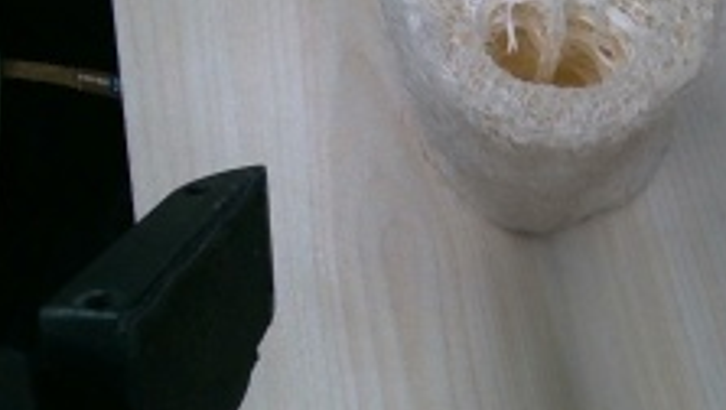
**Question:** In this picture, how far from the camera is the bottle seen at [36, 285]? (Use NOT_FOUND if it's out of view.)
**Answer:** NOT_FOUND

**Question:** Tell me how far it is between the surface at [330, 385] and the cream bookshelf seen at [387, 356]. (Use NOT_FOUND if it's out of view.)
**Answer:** NOT_FOUND

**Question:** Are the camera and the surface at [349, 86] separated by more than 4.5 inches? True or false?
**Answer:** true

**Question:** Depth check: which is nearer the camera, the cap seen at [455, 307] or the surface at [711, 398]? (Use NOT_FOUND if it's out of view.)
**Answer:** NOT_FOUND

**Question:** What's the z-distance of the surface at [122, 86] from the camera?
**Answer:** The camera is 8.6 inches from the surface at [122, 86].

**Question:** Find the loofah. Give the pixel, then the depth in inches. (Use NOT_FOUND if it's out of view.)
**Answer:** [548, 8], 4.4 inches

